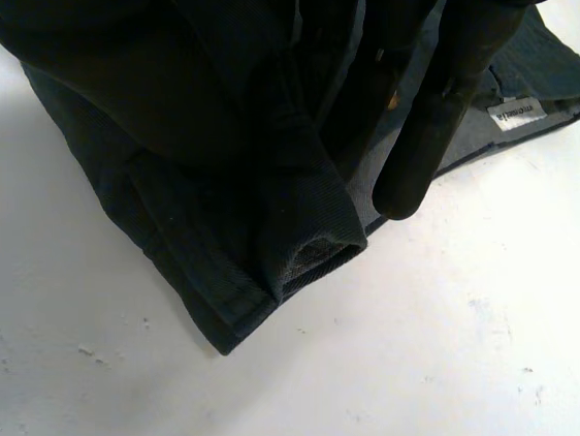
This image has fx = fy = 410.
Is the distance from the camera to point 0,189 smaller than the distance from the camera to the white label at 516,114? yes
